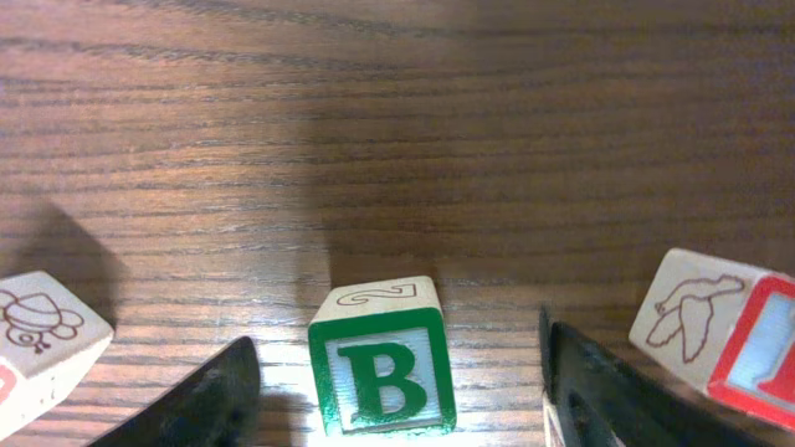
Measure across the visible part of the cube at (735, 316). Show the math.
Actual span ≈ 3.0 cm
Opposite edges: (706, 395), (754, 267)
Span in the image = √((754 - 706)² + (395 - 267)²) = 137 px
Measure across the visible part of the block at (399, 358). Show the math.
Actual span ≈ 3.0 cm
Opposite edges: (314, 370), (448, 352)
Span in the image = √((448 - 314)² + (370 - 352)²) = 135 px
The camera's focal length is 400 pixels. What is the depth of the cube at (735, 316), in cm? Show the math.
Depth = focal length × actual span / span in the image = 400 × 3.0 / 137 = 8.8 cm
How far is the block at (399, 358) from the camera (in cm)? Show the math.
Depth = focal length × actual span / span in the image = 400 × 3.0 / 135 = 8.9 cm
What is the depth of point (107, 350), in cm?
12.2
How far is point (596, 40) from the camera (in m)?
0.111
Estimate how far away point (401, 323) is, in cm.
8.8
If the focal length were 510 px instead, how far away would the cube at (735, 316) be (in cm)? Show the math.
Depth = focal length × actual span / span in the image = 510 × 3.0 / 137 = 11.2 cm
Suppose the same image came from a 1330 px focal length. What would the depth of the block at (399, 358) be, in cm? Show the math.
Depth = focal length × actual span / span in the image = 1330 × 3.0 / 135 = 29.6 cm
